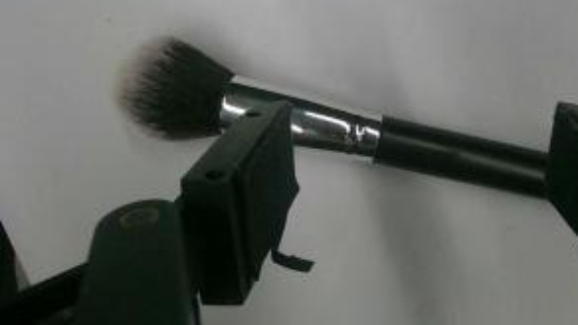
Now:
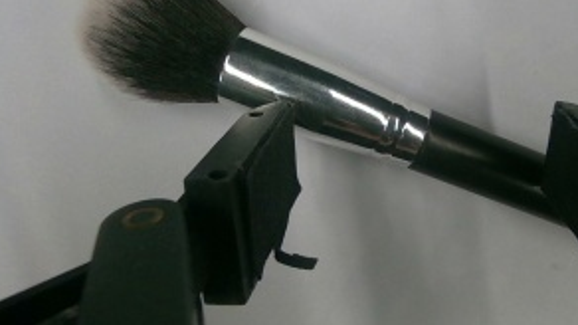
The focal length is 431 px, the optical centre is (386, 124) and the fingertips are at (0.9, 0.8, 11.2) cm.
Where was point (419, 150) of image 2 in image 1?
[378, 145]
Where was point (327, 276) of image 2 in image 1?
[320, 281]
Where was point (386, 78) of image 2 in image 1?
[347, 97]
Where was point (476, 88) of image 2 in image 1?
[418, 95]
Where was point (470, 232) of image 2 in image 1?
[440, 219]
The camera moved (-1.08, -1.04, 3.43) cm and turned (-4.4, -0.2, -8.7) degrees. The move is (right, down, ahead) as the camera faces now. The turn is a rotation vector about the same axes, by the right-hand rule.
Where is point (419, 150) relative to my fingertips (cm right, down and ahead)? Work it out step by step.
Match in image 1: (378, 145)
Lens distortion: small
Corrected for the turn = (378, 145) rotated by (4.4, 0.2, 8.7) degrees = (379, 111)
Parallax in x = 379 - 419 = -40 px
Pixels from centre = 379 - 386 = -7 px
Depth = (focal length × move right - pixels from centre × move ahead) / parallax = (431 × (-1.08) - (-7) × 3.43) / (-40) = (-465.48 - (-24.01)) / (-40) = -441.47 / (-40) = 11.0 cm
Right of the camera = (x - centre x) × depth / focal length = (419 - 386) × 11.0 / 431 = 0.8 cm
Down from the camera = (y - centre y) × depth / focal length = (150 - 124) × 11.0 / 431 = 0.7 cm
Offset = (right, down, depth) - fingertips = (0.8, 0.7, 11.0) - (0.9, 0.8, 11.2) = (-0.1, -0.1, -0.2) cm
Would the fingertips close on that exact spot? yes
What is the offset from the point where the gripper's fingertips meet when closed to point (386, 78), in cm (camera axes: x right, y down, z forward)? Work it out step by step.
Match in image 1: (347, 97)
Lens distortion: small
Corrected for the turn = (347, 97) rotated by (4.4, 0.2, 8.7) degrees = (355, 58)
Parallax in x = 355 - 386 = -31 px
Pixels from centre = 355 - 386 = -31 px
Depth = (focal length × move right - pixels from centre × move ahead) / parallax = (431 × (-1.08) - (-31) × 3.43) / (-31) = (-465.48 - (-106.33)) / (-31) = -359.15 / (-31) = 11.6 cm
Right of the camera = (x - centre x) × depth / focal length = (386 - 386) × 11.6 / 431 = 0.0 cm
Down from the camera = (y - centre y) × depth / focal length = (78 - 124) × 11.6 / 431 = -1.2 cm
Offset = (right, down, depth) - fingertips = (0.0, -1.2, 11.6) - (0.9, 0.8, 11.2) = (-0.9, -2.0, 0.4) cm
Would the fingertips close on that exact spot? no
